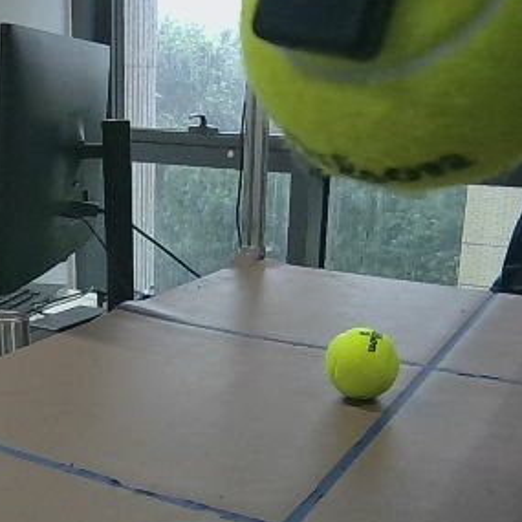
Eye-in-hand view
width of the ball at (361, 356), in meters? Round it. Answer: 0.06 meters
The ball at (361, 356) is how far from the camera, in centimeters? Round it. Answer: 78 centimeters
